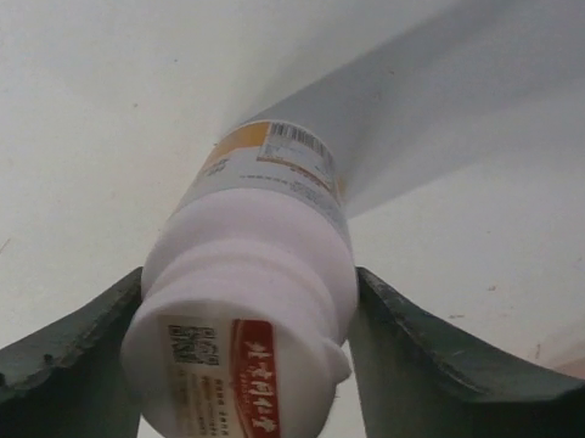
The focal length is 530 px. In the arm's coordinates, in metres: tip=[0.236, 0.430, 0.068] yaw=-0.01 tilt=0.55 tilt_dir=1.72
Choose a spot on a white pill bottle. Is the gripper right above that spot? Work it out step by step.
White pill bottle: pixel (248, 324)
Where the gripper would land: (250, 275)
Error right in the image ~ 0.005 m
Error up in the image ~ 0.020 m (as if seen from straight overhead; perspective puts the point's pixel below the landing spot)
Image right, in the arm's axes = (cos(yaw), sin(yaw)) = (cos(-0.01), sin(-0.01)) = (1.000, -0.010)
Image up, in the arm's axes = (-sin(yaw), cos(yaw)) = (0.010, 1.000)
Move = error right * image right + error up * image up = 0.005 * (1.000, -0.010) + 0.020 * (0.010, 1.000) = (0.005, 0.020) m
New position = tip + move = (0.236, 0.430) + (0.005, 0.020) = (0.241, 0.450) m
Distance to move = sqrt(0.005**2 + 0.020**2) = 0.021 m
Lined up (within 0.02 m)? 0.021 >= 0.02, so no
